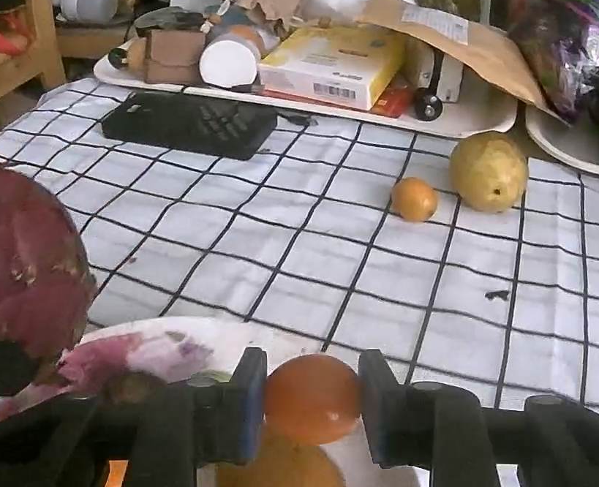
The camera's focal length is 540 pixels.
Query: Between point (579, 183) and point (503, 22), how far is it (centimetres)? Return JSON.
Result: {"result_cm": 49.8}
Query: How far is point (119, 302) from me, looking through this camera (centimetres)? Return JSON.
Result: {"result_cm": 30.9}
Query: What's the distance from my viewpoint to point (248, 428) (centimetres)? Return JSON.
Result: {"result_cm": 10.6}
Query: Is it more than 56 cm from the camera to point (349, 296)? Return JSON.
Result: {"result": false}
